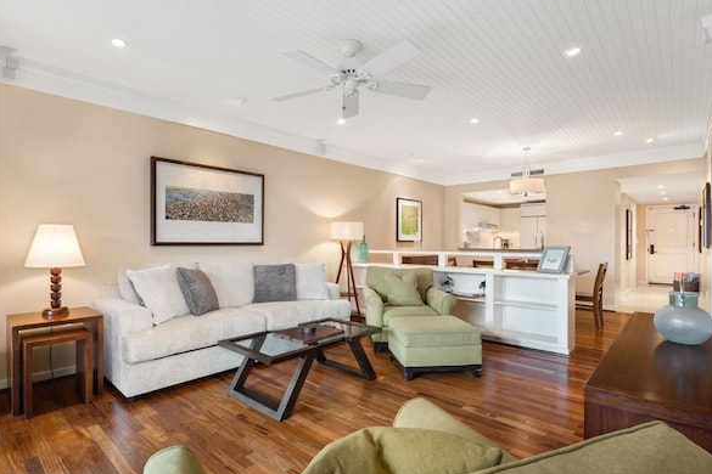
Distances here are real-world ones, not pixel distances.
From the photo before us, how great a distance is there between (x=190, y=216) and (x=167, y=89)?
4.22 feet

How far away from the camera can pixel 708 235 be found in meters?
3.53

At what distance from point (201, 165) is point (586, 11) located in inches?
143

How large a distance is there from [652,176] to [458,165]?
9.92ft

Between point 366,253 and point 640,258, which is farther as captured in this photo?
point 640,258

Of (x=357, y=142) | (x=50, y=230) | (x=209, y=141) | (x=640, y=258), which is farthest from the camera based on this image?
(x=640, y=258)

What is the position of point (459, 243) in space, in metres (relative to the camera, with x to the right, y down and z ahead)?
(2.24, 0.15, 8.14)

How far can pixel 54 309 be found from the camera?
277cm

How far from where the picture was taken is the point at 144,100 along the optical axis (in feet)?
11.8

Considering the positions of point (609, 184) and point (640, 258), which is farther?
point (640, 258)

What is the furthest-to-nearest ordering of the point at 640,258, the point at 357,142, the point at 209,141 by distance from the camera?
the point at 640,258
the point at 357,142
the point at 209,141

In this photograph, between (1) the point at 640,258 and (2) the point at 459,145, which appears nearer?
(2) the point at 459,145

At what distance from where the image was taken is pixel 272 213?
15.9 ft

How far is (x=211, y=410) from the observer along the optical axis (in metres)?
2.59

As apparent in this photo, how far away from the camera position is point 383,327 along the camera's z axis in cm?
374

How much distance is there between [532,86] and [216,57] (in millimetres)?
2812

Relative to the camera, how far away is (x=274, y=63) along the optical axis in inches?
119

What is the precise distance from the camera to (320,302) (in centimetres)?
422

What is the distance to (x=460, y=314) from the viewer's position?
4.79 meters

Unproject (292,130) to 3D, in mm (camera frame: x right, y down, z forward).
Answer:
(-833, -1389, 4837)

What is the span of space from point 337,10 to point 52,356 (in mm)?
3559

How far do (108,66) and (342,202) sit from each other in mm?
3482

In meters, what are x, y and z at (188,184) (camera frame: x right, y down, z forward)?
(-1.82, -0.57, 3.96)
